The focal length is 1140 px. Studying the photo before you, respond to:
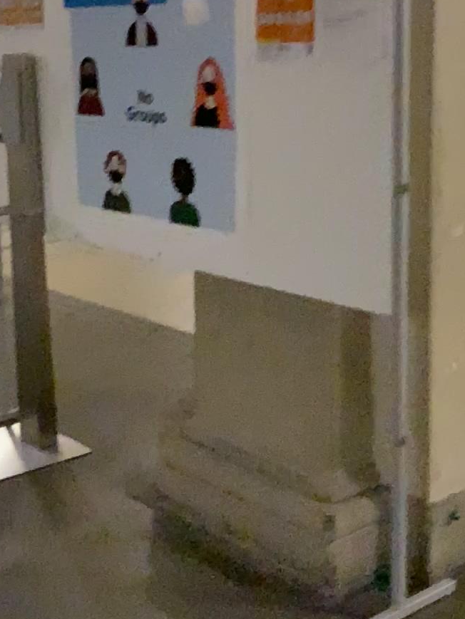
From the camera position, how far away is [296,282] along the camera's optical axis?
9.52 ft

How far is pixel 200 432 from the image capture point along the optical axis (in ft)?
10.9

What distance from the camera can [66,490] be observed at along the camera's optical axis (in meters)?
3.57

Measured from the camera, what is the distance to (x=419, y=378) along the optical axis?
2925 millimetres

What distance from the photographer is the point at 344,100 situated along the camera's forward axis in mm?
2677

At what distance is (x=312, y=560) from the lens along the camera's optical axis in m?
2.95

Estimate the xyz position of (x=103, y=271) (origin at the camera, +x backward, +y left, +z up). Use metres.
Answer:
(-4.82, 0.55, 0.16)

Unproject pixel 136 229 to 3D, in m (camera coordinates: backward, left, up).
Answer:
(-3.34, 0.28, 0.24)

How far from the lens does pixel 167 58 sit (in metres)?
3.12

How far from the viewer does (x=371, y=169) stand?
2.69 m

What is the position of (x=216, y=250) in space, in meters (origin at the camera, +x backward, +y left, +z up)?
(-3.11, 0.04, 0.16)

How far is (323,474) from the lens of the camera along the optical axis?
2.99 metres
